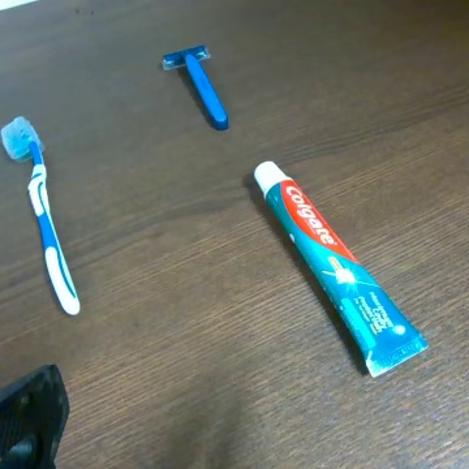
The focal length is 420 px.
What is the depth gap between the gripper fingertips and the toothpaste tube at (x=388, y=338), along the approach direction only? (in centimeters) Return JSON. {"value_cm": 9.7}
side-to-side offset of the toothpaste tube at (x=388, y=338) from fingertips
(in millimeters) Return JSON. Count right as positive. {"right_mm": 60}
